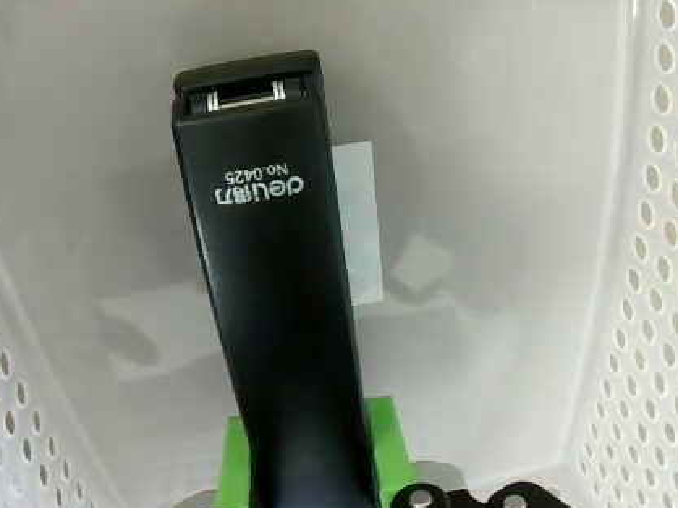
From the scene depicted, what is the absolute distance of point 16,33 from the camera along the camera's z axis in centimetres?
11.5

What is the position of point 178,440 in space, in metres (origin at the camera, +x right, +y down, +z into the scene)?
(-0.054, 0.063, 0.187)

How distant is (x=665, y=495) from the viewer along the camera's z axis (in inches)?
6.51

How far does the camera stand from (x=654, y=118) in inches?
5.74

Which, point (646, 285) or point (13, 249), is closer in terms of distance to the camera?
point (13, 249)

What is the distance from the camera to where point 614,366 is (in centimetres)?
19.0

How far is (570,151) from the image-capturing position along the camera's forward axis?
6.24 inches

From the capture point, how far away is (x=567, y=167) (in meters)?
0.16

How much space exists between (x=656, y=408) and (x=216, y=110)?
162 mm

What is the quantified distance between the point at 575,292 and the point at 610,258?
0.66 inches

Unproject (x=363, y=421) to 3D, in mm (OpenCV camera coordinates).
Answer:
(6, 37, 127)

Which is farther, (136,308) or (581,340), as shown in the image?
(581,340)

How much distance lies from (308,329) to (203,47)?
0.223ft

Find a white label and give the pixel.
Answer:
(351, 212)

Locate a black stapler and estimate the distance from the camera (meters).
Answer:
[269, 301], 0.111 meters

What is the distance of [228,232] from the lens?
0.344ft

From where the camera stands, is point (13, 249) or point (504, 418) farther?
point (504, 418)

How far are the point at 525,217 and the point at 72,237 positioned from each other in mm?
127

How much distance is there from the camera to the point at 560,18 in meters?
0.14
